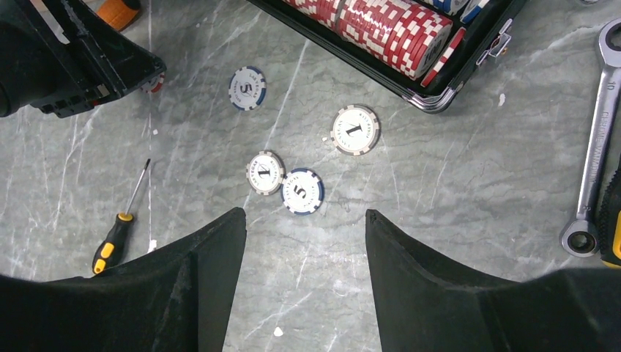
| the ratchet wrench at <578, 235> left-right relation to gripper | right |
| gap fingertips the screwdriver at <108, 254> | 32.2 centimetres |
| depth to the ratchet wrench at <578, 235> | 19.2 centimetres |
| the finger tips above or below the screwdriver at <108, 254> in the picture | above |
